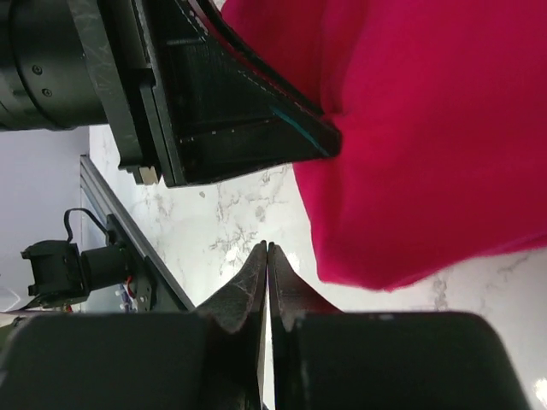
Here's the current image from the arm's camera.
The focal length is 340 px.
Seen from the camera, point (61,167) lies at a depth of 70.3 cm.
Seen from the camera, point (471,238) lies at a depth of 12.0 cm.
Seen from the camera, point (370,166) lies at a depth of 15.3 cm.
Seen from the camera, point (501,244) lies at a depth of 11.2 cm.
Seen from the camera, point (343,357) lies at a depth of 3.1 cm.
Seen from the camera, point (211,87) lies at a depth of 14.2 cm.
